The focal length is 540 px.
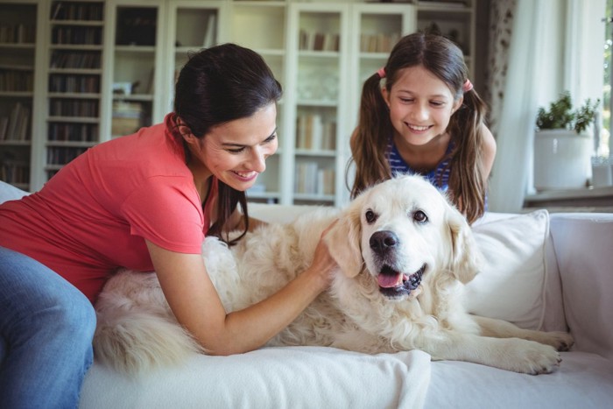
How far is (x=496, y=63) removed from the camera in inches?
211

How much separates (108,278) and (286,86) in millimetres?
4415

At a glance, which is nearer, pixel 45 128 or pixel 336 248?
pixel 336 248

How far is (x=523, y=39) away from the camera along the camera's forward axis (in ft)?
14.9

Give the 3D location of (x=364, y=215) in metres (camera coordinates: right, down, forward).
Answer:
(0.19, 0.03, 1.71)

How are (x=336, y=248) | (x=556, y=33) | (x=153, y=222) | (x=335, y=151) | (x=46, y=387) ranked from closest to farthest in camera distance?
(x=46, y=387) < (x=153, y=222) < (x=336, y=248) < (x=556, y=33) < (x=335, y=151)

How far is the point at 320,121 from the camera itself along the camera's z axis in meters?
6.05

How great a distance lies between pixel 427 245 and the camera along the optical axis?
162cm

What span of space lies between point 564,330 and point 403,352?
2.74 feet

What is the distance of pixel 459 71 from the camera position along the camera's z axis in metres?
2.31

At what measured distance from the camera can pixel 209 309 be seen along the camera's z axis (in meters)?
1.50

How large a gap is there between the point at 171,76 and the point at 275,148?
15.4ft

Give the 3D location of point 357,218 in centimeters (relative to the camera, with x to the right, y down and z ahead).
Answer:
(17, 5, 174)

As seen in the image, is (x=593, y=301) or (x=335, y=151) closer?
(x=593, y=301)

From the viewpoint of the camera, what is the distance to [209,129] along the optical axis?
1557mm

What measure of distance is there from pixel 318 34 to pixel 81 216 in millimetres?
4864

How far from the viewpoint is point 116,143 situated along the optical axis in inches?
64.1

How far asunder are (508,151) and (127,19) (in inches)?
171

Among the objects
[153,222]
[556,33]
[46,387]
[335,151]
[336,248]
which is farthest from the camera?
[335,151]

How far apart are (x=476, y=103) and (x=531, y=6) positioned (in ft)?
8.35

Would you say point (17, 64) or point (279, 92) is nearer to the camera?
point (279, 92)

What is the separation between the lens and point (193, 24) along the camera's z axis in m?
6.07

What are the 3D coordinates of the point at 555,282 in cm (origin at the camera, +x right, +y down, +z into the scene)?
(97, 30, 210)
